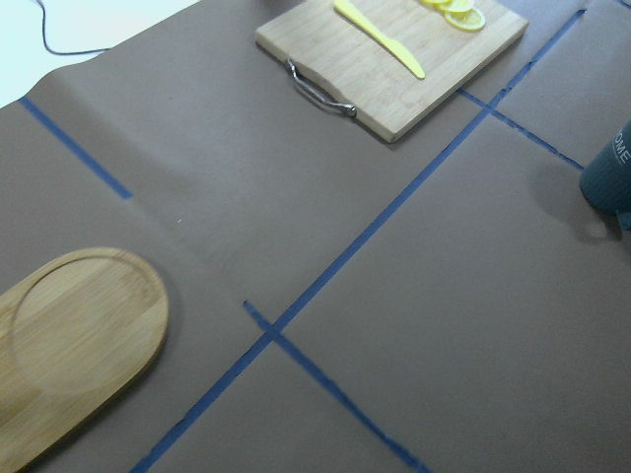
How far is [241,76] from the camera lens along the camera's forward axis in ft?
1.889

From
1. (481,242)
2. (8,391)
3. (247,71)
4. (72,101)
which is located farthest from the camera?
(247,71)

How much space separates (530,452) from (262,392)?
234 mm

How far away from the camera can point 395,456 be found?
377 mm

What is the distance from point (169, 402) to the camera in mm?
379

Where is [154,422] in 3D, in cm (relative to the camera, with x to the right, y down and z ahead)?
(-13.1, 14.8, 37.0)

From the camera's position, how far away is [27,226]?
0.445m

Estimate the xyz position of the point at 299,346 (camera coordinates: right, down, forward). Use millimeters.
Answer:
(-15, 97, 414)

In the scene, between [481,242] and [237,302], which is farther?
[481,242]

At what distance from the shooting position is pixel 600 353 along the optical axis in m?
0.442

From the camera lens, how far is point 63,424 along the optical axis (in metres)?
0.357

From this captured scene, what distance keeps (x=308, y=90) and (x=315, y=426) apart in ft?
1.281

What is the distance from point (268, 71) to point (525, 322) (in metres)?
0.421

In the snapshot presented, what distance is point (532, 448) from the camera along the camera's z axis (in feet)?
1.283

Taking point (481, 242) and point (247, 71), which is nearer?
point (481, 242)

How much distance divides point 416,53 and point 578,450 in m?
0.490

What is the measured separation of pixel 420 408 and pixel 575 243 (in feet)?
0.861

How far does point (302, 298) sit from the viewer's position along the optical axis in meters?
0.437

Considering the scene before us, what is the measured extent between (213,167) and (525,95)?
427 millimetres

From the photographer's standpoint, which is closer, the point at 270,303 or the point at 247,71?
the point at 270,303

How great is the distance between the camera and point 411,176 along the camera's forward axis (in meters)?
0.526

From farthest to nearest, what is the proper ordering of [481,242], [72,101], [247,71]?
[247,71] → [72,101] → [481,242]

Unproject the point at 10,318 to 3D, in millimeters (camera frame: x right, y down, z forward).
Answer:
(-263, 69, 393)
